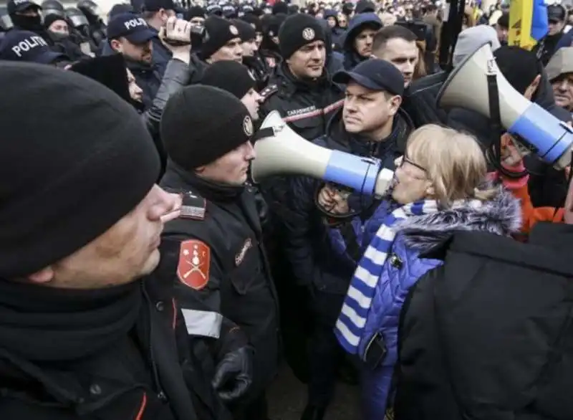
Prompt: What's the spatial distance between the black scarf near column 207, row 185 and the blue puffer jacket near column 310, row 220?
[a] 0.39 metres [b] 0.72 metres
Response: b

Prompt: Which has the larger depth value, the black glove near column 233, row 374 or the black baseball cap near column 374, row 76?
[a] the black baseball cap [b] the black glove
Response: a

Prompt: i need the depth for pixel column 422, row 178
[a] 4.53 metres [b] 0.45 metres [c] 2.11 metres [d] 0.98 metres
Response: c

